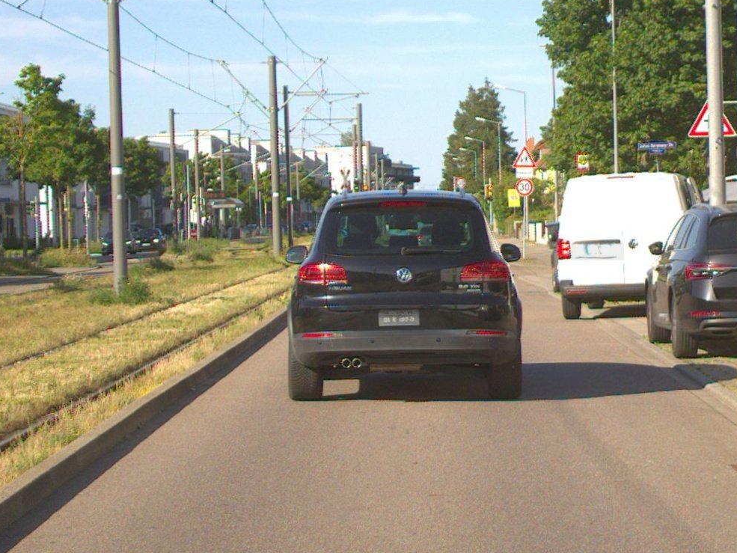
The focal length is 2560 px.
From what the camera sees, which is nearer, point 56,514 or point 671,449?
point 56,514

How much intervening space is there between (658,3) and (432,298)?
61.8m

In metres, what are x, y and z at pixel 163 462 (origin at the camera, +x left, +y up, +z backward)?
(1.23, -1.11, -15.48)

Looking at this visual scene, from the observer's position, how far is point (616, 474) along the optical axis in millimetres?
14720

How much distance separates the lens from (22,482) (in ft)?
45.7

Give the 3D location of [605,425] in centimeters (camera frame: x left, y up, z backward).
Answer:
(-165, -103, -1782)

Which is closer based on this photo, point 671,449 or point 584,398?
point 671,449

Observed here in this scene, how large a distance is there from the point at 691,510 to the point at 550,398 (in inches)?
283

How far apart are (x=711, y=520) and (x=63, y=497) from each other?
3.36 metres

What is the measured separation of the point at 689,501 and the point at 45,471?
391 centimetres

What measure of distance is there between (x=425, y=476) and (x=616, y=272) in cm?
1987

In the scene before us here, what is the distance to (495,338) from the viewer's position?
18766mm

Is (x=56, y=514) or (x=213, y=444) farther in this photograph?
(x=213, y=444)

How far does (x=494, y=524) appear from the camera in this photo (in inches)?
489

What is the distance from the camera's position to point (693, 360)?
2443 centimetres

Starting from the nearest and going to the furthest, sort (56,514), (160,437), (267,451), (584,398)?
(56,514) < (267,451) < (160,437) < (584,398)

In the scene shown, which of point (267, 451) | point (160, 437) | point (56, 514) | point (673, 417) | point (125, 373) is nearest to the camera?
point (56, 514)

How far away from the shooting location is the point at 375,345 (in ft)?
62.5

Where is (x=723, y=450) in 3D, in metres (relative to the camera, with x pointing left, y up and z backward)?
(-2.23, -1.08, -16.05)

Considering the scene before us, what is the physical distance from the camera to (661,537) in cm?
1196

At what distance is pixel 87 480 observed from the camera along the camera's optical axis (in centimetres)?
1424

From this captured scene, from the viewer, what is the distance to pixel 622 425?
1778 cm

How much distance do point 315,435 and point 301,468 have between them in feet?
7.24
